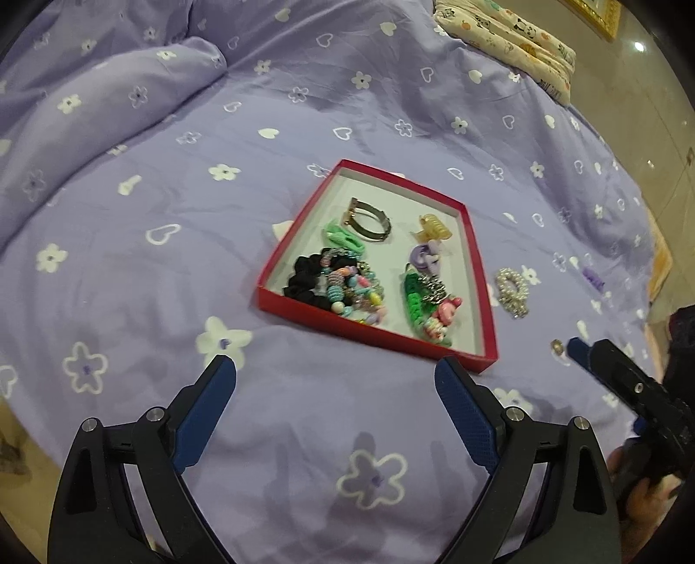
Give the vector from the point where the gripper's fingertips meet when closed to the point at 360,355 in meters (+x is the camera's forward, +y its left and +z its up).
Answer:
(0.068, -0.019, -0.018)

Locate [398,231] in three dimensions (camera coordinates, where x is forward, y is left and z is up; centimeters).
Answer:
(33.6, -8.1, 7.0)

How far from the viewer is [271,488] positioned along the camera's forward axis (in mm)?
127

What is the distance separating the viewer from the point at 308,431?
0.152 metres

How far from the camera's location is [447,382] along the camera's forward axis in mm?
98

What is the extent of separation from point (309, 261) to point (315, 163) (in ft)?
0.753

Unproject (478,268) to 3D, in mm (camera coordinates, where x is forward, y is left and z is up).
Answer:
(287, -170, 21)

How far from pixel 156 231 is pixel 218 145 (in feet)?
0.728

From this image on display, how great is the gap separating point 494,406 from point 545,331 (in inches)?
12.20

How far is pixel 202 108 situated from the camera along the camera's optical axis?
0.433 m

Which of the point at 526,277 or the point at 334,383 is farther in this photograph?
the point at 526,277

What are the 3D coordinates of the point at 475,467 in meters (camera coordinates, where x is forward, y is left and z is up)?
(0.139, -0.100, -0.130)

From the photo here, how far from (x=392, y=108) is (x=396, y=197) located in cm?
26.1

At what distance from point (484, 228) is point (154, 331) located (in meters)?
0.475

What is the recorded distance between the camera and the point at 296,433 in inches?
5.94

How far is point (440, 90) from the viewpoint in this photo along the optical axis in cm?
44.6

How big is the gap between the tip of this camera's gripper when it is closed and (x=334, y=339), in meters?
0.075

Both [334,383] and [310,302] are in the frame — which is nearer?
[334,383]

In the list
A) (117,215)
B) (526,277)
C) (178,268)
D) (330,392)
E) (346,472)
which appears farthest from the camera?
(526,277)

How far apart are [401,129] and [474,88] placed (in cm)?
23.6

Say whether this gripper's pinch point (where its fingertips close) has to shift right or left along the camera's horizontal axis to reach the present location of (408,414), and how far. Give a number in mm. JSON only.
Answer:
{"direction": "right", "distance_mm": 51}

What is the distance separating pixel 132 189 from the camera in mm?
264

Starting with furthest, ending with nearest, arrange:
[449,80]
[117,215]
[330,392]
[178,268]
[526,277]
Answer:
[449,80]
[526,277]
[117,215]
[178,268]
[330,392]

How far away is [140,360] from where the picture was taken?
15.8 cm

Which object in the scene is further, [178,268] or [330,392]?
[178,268]

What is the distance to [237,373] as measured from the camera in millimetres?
174

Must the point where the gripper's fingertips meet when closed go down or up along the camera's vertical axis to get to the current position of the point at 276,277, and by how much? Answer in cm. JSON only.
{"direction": "up", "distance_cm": 4.3}
